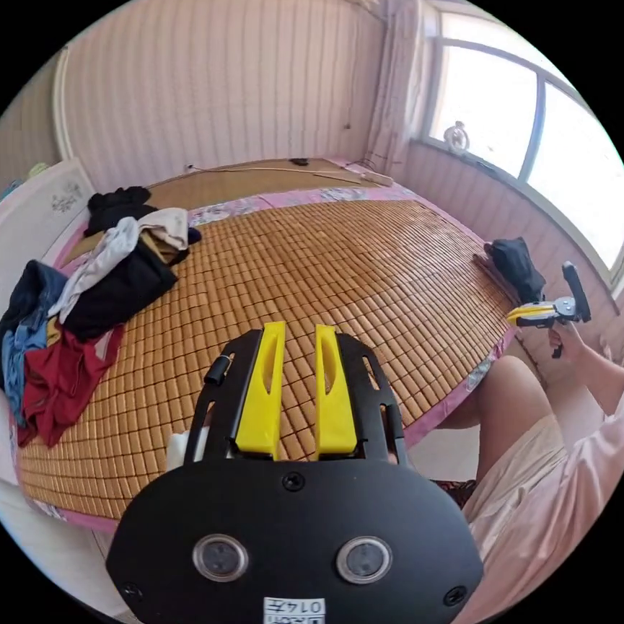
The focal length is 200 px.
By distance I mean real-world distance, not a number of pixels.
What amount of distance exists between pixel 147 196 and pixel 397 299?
1797 millimetres

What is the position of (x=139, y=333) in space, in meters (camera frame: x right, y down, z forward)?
(-0.446, 0.051, 0.409)

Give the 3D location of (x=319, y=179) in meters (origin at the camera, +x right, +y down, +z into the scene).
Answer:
(0.064, -0.908, 1.240)

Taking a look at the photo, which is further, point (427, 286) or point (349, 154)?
point (349, 154)

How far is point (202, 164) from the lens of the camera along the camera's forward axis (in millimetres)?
1421

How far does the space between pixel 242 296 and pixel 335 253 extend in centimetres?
34.9

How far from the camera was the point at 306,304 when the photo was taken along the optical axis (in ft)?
1.729

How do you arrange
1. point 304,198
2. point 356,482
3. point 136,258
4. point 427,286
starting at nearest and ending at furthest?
point 356,482 < point 136,258 < point 427,286 < point 304,198

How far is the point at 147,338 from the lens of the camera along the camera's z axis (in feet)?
1.325

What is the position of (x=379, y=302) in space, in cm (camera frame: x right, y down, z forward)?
(18.9, -2.7, 55.6)

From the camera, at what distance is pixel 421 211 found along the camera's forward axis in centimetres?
108.7

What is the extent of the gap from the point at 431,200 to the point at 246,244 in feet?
6.526

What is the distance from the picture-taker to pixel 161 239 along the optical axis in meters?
0.540

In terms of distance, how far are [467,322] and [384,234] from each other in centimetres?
48.9

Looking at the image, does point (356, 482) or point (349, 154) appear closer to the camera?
point (356, 482)

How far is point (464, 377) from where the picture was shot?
43.0cm

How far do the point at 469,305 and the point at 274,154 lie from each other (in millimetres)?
2030

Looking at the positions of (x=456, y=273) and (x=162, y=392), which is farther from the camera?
(x=456, y=273)

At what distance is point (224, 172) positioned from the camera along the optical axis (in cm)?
135.0

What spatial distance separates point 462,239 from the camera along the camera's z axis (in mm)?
933

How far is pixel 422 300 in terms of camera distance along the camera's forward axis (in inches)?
22.86

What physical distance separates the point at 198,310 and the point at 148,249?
0.890 feet

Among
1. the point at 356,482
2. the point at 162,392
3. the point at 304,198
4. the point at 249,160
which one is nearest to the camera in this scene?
the point at 356,482
